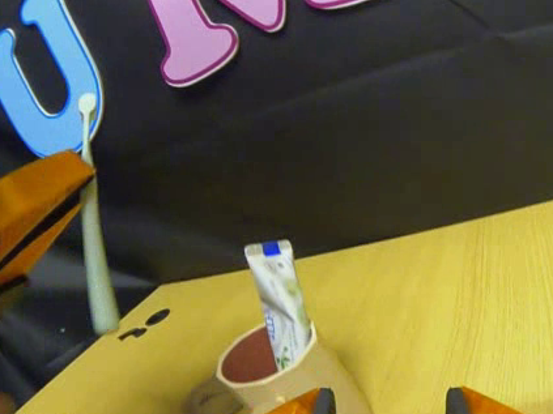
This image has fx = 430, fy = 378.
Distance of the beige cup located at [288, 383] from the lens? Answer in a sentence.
The camera depth at the beige cup located at [288, 383] is 22.1 cm.
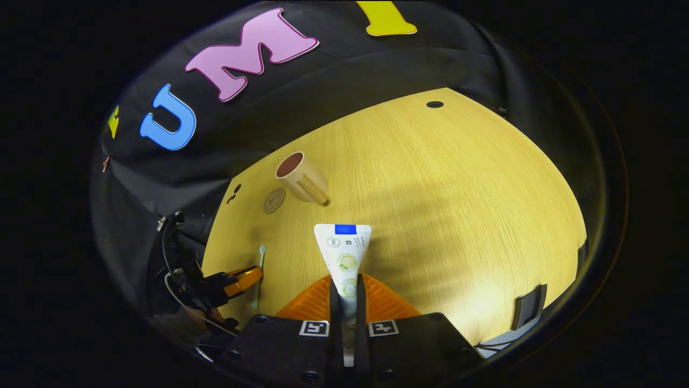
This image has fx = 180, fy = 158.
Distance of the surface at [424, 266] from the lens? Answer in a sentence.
The camera depth at the surface at [424, 266] is 19.8 cm.
